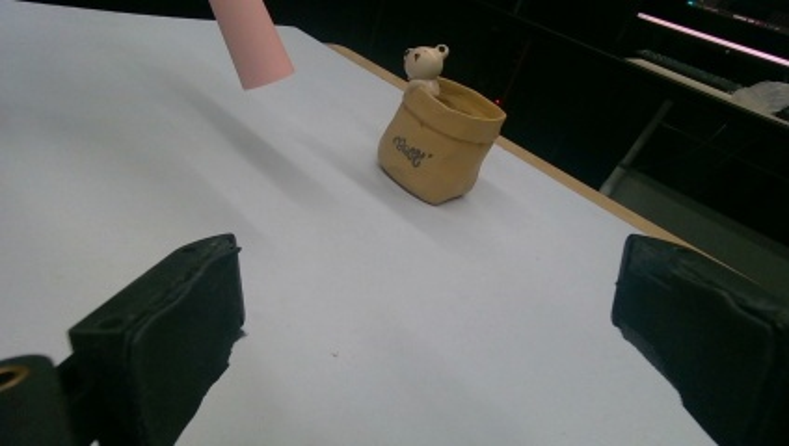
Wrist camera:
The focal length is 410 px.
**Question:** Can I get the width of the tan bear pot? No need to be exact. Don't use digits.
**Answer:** seventy-six millimetres

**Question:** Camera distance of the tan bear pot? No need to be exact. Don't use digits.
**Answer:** two hundred ninety-four millimetres

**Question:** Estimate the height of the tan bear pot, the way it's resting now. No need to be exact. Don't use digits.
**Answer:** seventy-six millimetres

